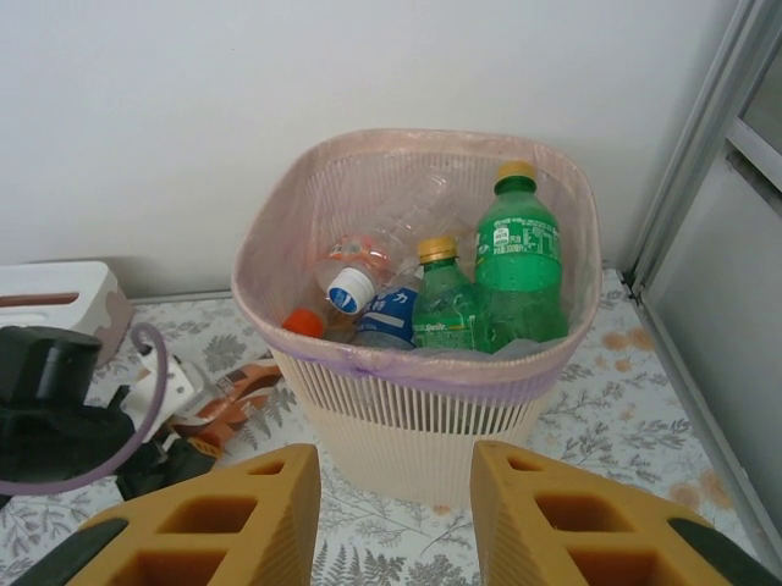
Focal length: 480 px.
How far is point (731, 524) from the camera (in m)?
0.473
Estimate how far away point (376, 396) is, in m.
0.311
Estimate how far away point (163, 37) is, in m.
0.502
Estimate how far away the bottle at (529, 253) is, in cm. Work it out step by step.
Real span ≈ 5.7 cm
Edge pixels: (477, 258), (560, 251)
Apparent span = √((560 − 477)² + (258 − 251)²) = 83 px
Distance from the camera = focal length × real span ÷ apparent span = 480 × 5.7 ÷ 83 = 33.0 cm
